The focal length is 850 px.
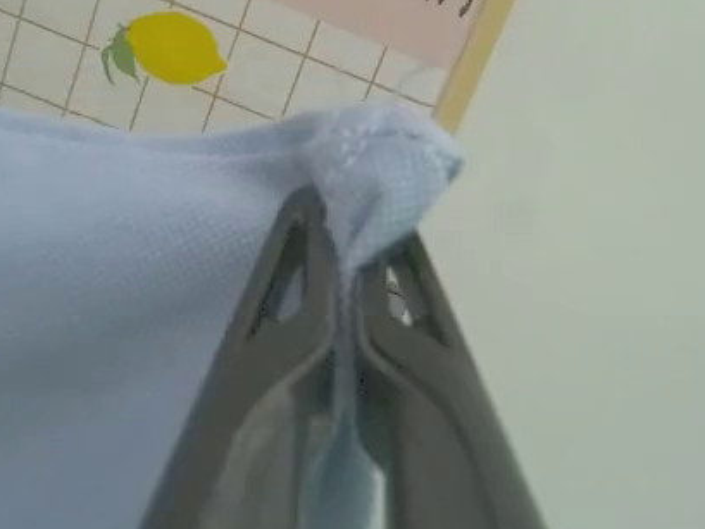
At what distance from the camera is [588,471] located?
902 mm

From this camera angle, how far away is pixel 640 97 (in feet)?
2.43

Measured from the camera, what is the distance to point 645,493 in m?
0.91

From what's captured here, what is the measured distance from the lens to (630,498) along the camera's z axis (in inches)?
35.94

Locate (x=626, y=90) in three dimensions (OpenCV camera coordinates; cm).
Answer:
(23.9, -15.1, 73.9)

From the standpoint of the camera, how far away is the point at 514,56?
0.73 meters

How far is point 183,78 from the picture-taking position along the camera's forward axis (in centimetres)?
57.6

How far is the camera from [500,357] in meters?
0.85

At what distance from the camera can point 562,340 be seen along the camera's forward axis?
2.762ft

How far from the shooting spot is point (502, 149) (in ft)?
2.52

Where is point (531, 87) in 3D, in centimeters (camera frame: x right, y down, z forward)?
(15.8, -15.5, 74.2)

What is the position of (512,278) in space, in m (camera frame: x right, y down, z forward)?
(0.151, 0.011, 0.818)
